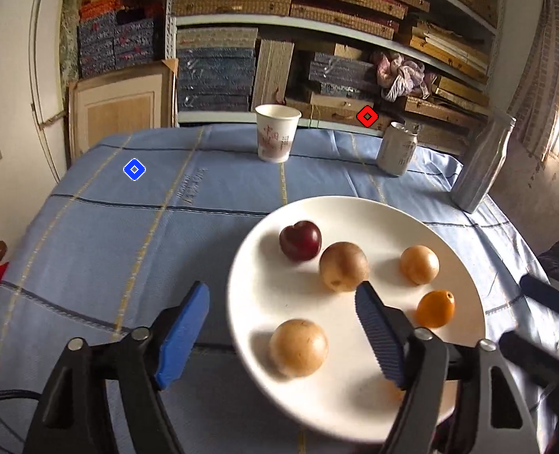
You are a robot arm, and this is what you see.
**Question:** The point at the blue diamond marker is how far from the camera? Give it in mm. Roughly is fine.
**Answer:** 338mm

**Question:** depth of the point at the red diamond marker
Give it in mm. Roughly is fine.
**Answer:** 1170mm

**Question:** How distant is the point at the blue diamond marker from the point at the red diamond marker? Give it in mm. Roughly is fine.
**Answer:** 1212mm

